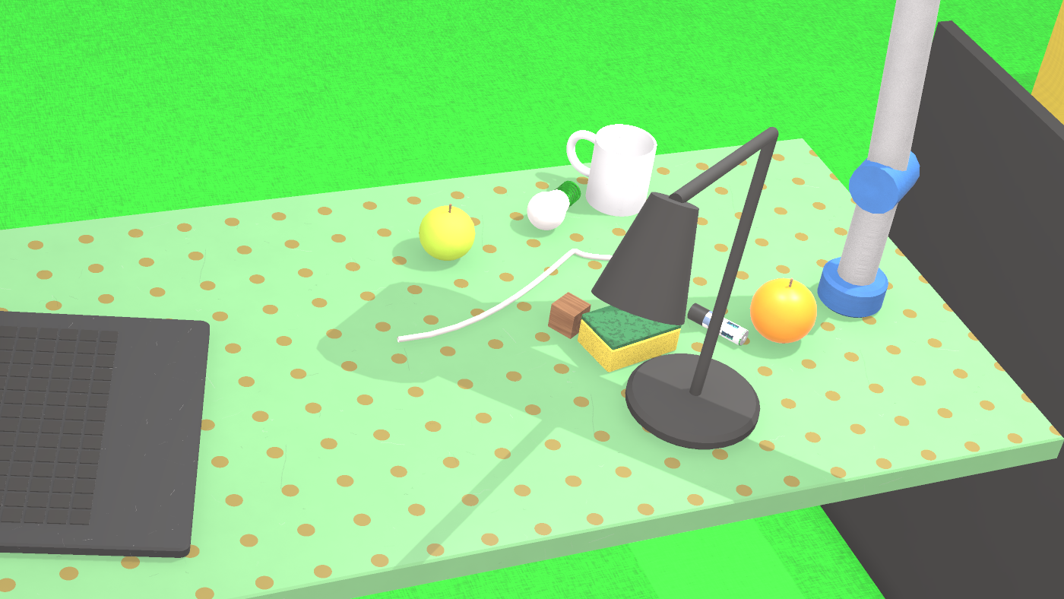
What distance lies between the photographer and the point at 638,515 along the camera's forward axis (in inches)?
66.34

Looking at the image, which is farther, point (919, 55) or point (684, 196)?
point (919, 55)

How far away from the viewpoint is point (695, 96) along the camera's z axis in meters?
3.536

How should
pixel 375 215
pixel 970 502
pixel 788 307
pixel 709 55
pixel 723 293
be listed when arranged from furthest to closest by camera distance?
pixel 709 55 → pixel 970 502 → pixel 375 215 → pixel 788 307 → pixel 723 293

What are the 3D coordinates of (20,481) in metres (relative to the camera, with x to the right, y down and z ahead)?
(-0.447, 0.159, 1.601)

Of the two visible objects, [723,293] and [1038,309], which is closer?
[723,293]

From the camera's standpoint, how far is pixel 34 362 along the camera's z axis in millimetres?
1726

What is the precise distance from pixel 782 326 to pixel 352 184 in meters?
1.412

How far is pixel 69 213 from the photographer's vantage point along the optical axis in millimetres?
2986

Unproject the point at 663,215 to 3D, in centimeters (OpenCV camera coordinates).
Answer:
(10.3, -6.5, 142.5)

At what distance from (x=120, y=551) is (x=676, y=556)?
44.54 inches

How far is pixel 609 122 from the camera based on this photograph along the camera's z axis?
3.423 m

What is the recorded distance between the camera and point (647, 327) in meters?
1.852

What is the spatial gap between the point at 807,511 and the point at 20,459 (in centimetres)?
134.0

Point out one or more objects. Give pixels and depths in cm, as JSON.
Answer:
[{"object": "mug", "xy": [616, 168], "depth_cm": 202.8}, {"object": "block", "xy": [568, 315], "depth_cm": 186.6}]

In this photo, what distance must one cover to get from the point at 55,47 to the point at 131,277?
5.405 ft

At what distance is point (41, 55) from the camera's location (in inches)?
132.11

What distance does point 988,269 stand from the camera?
2.205 meters
